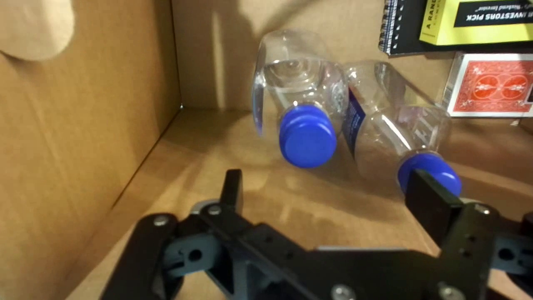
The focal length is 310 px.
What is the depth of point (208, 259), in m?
0.117
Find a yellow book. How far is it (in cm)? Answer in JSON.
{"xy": [482, 25], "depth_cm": 25.0}
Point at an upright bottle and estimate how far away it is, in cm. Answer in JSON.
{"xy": [305, 136], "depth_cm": 14.8}
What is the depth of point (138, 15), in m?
0.218
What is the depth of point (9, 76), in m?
0.114
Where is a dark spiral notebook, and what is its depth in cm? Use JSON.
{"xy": [403, 29], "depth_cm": 27.3}
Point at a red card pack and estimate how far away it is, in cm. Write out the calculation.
Pixel: (495, 86)
Opposite edges: (488, 53), (488, 116)
Span in the image = 116 - 53 = 63 px
True span ≈ 6.5 cm
Depth = focal length · true span / span in the image = 310 · 6.5 / 63 = 32.0 cm
